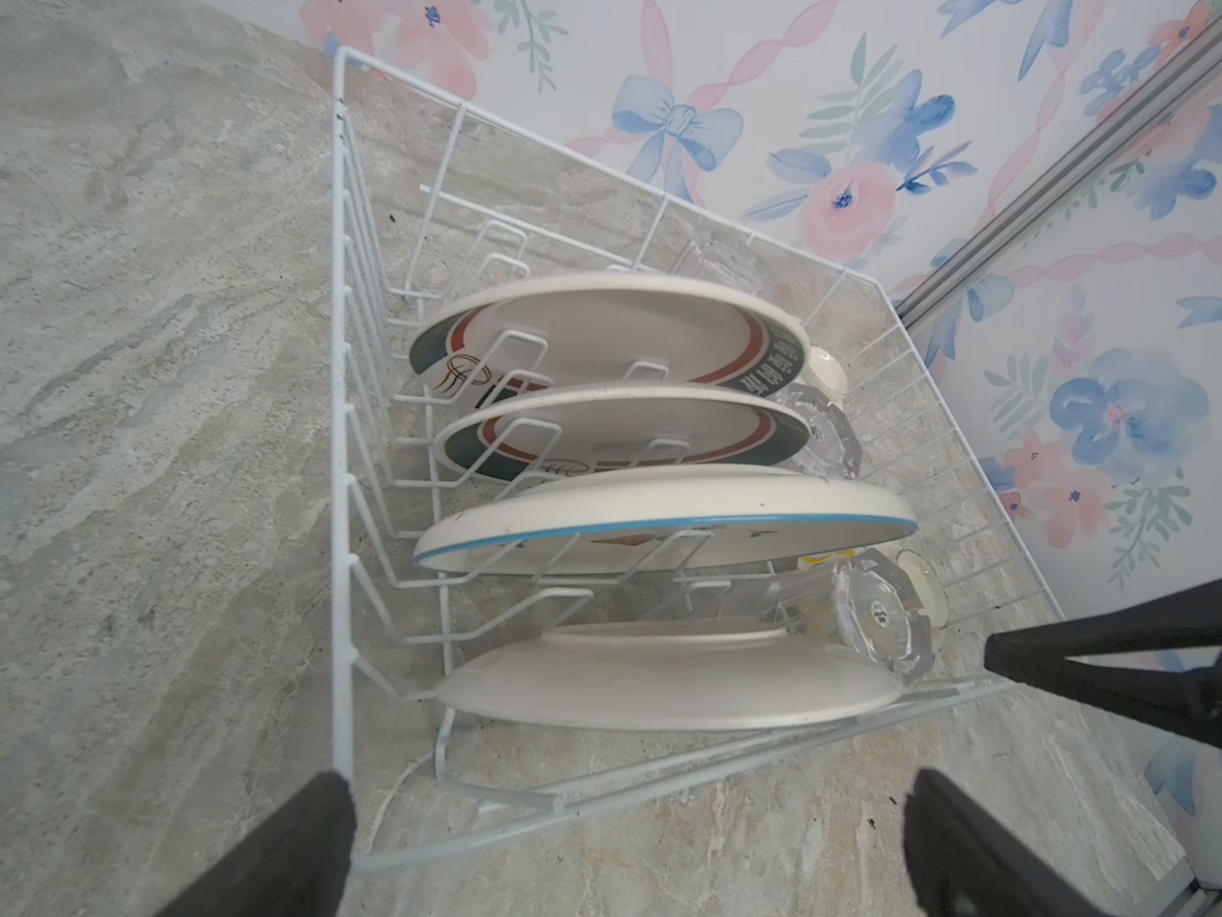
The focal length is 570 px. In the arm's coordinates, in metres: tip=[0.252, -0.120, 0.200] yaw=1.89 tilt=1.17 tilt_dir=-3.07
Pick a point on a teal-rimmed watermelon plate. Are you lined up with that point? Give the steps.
Teal-rimmed watermelon plate: pixel (665, 517)
Where the gripper would land if lowered vertically: (386, 880)
Gap right in the picture ≈ 0.021 m
Gap up in the picture ≈ 0.067 m
Picture right, in the arm's axes = (cos(yaw), sin(yaw)) = (cos(1.89), sin(1.89)) = (-0.314, 0.949)
Picture up, in the arm's axes = (-sin(yaw), cos(yaw)) = (-0.949, -0.314)
Move = gap right × picture right + gap up × picture up = 0.021 × (-0.314, 0.949) + 0.067 × (-0.949, -0.314) = (-0.070, -0.001) m
Target = tip + move = (0.252, -0.120) + (-0.070, -0.001) = (0.182, -0.121) m
Length of the move = √((-0.070)² + (-0.001)²) = 0.070 m
Lined up (within 0.02 m)? 0.070 ≥ 0.02, so no
